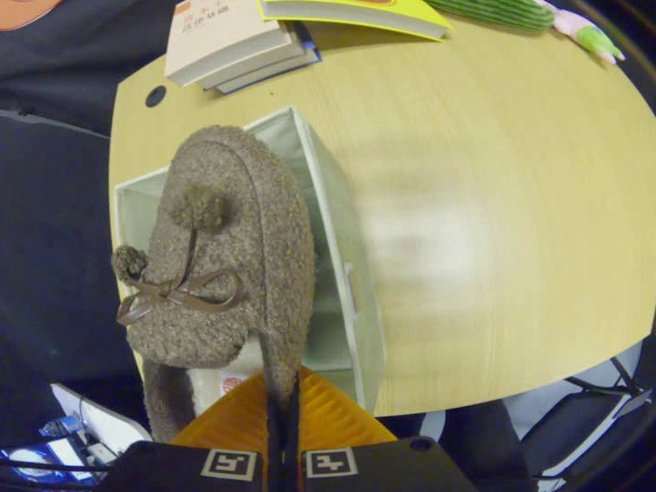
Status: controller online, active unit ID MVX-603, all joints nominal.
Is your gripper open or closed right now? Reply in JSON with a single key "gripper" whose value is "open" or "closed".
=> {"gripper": "closed"}
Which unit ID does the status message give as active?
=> MVX-603
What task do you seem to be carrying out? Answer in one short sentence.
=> I seem to be moving a fuzzy brown slipper into or out of a pale green fabric box.
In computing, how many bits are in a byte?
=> Eight bits
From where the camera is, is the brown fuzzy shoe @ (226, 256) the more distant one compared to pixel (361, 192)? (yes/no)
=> No
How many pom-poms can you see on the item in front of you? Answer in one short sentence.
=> I can see two pom-poms.
